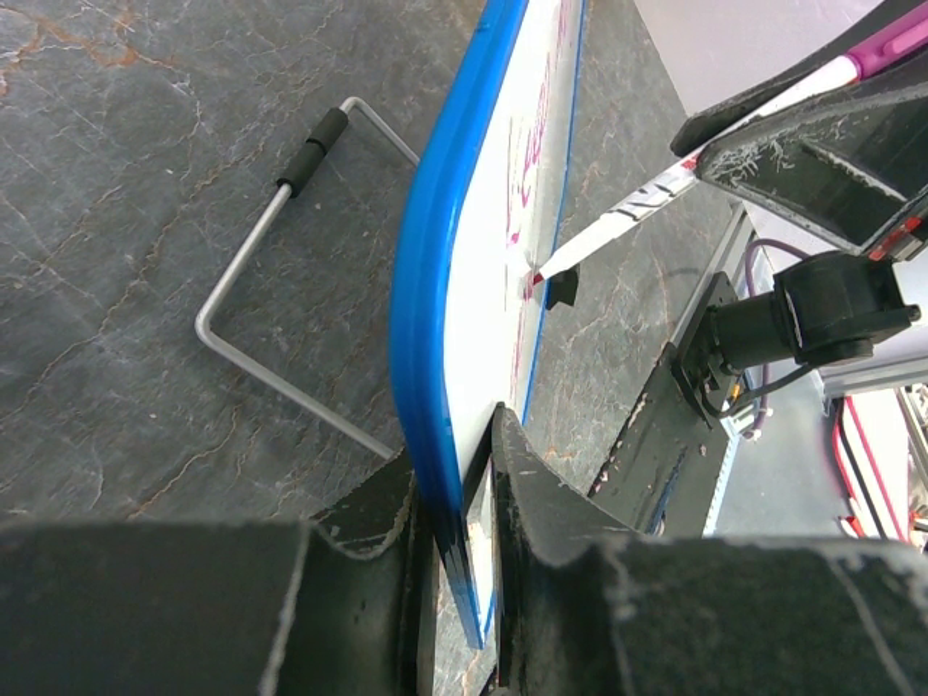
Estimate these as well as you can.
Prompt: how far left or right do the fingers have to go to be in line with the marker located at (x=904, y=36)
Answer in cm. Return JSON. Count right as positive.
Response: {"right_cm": 14.3}

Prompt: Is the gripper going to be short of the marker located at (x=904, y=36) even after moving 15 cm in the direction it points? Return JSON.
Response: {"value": false}

